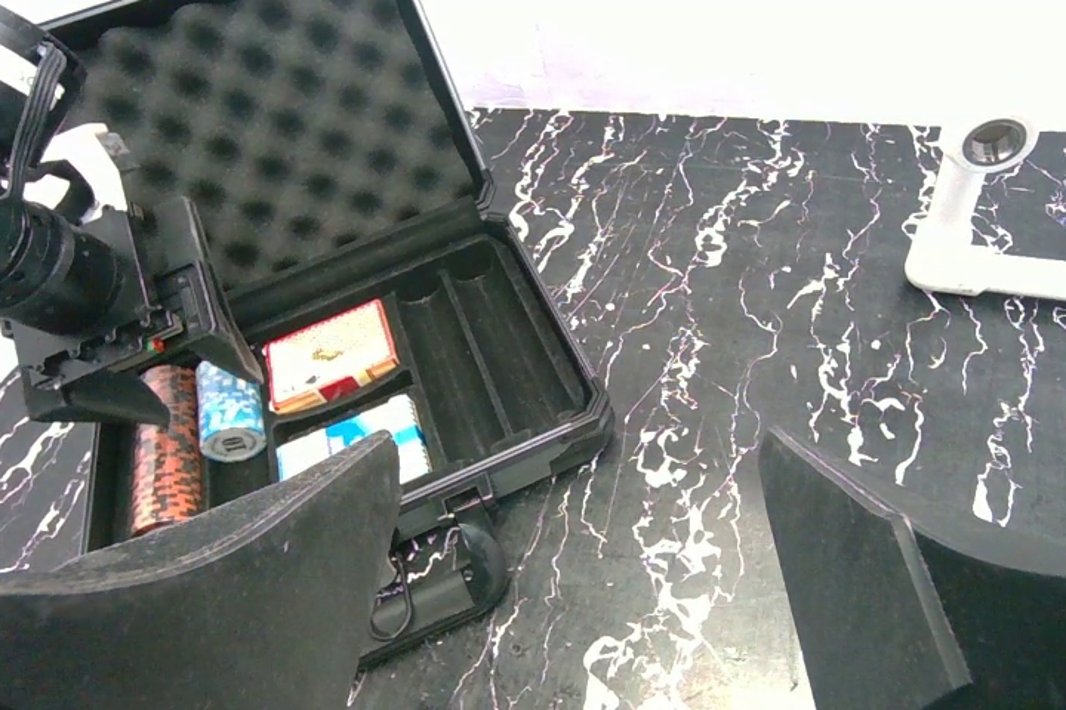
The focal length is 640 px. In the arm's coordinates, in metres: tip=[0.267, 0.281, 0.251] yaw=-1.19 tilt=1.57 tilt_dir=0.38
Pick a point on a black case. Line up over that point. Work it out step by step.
Black case: pixel (498, 380)
Spot straight below the gripper: (664, 685)
Error right in the image ~ -0.096 m
Error up in the image ~ 0.194 m
Image right, in the arm's axes = (cos(yaw), sin(yaw)) = (cos(-1.19), sin(-1.19)) = (0.372, -0.928)
Image up, in the arm's axes = (-sin(yaw), cos(yaw)) = (0.928, 0.372)
Move = error right * image right + error up * image up = -0.096 * (0.372, -0.928) + 0.194 * (0.928, 0.372) = (0.144, 0.161) m
Target = tip + move = (0.267, 0.281) + (0.144, 0.161) = (0.411, 0.442) m
Length of the move = sqrt(0.144**2 + 0.161**2) = 0.216 m
Lined up before the move (within 0.02 m)? 0.216 >= 0.02, so no
